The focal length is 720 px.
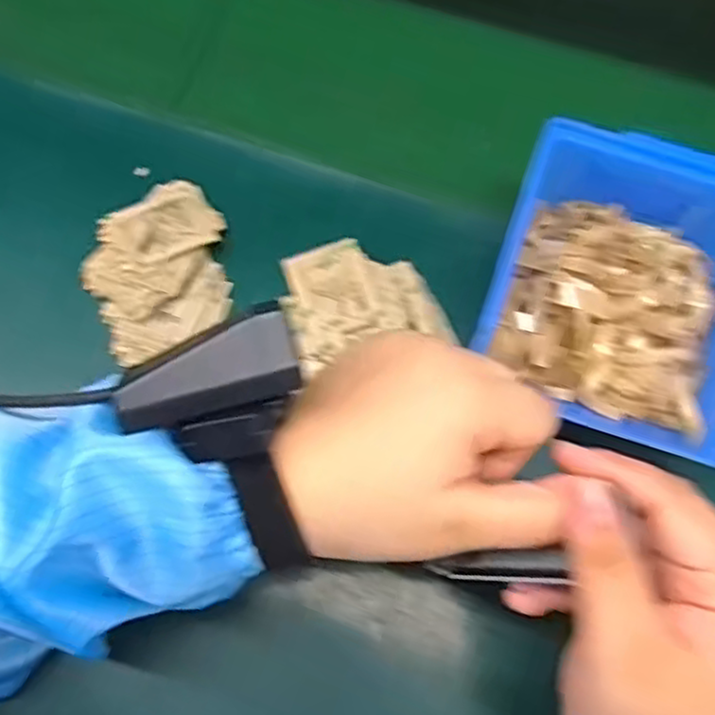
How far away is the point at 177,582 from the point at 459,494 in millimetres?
106

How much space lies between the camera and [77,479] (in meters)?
0.24

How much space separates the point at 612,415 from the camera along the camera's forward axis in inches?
13.73

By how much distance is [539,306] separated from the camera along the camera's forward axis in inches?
14.06

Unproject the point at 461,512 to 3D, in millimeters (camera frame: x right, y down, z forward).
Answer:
(36, 56, 258)

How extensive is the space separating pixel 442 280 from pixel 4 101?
252 millimetres

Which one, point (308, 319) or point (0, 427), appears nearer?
point (0, 427)

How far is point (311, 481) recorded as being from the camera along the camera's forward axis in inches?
10.35

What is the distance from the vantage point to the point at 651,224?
387 millimetres

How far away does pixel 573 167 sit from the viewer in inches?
14.23

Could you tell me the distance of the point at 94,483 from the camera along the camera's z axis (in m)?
0.24

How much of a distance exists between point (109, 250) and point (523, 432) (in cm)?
23.9

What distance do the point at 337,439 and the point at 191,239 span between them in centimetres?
16.4

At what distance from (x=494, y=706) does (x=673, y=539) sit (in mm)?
142

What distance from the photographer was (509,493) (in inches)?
10.16

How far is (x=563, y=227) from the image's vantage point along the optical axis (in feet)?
1.27

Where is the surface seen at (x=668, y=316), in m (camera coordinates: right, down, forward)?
(0.147, -0.018, 0.360)

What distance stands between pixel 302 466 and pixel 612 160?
0.22 m

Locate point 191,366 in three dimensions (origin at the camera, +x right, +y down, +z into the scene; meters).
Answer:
(-0.060, 0.004, 0.253)

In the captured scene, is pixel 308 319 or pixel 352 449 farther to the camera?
pixel 308 319
